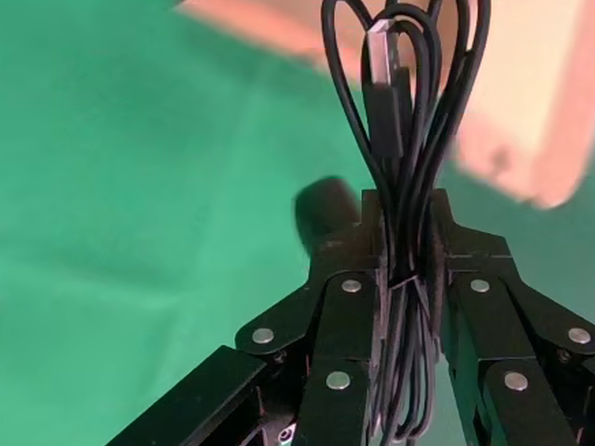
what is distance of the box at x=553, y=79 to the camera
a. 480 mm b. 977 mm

a

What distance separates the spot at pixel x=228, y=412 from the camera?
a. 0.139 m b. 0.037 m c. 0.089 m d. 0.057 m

c

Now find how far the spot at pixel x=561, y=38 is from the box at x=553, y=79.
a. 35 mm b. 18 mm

a

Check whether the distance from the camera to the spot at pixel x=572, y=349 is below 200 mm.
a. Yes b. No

a

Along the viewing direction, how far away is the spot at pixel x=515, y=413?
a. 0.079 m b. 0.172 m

a

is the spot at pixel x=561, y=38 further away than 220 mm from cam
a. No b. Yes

b

